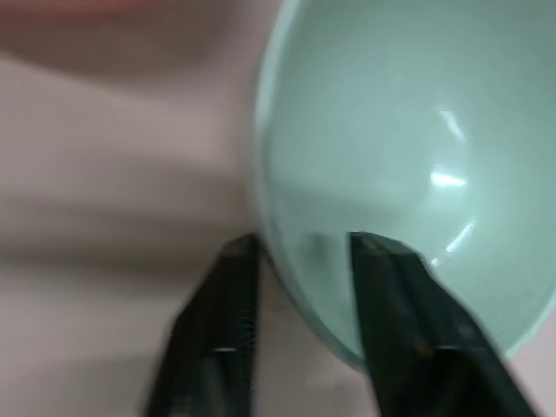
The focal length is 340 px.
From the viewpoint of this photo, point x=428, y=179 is 12.6 cm away.
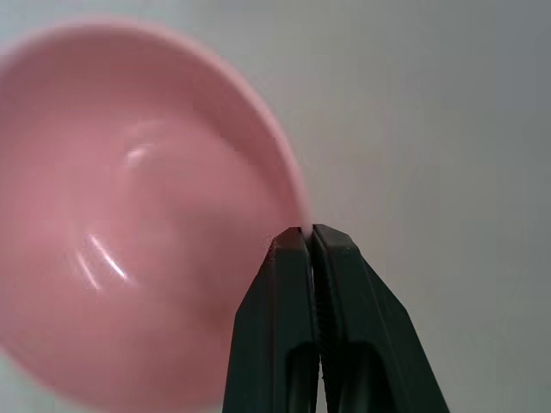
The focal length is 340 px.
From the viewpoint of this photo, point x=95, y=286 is 14.1 cm away.
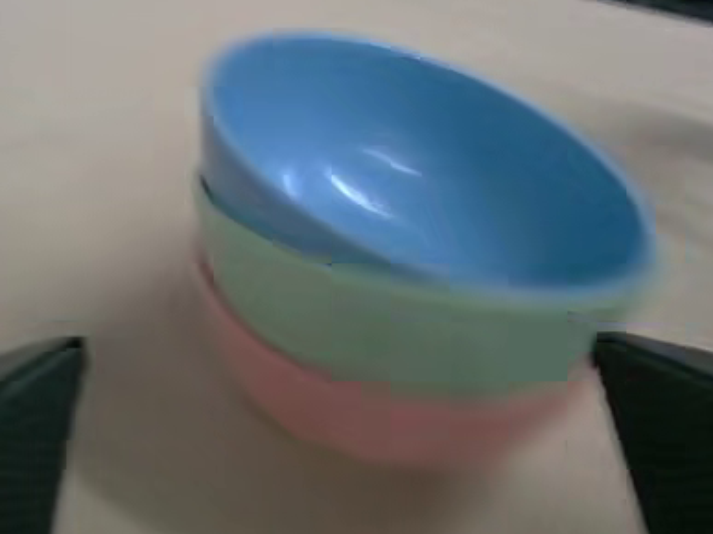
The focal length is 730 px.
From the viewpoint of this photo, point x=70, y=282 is 25.6 cm away.
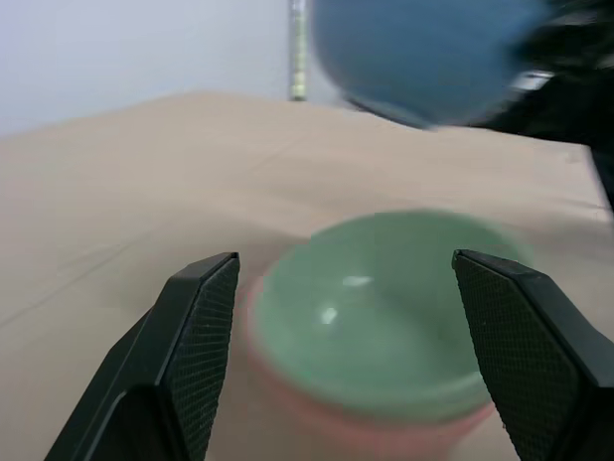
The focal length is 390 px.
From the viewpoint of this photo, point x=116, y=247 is 34.1 cm away.
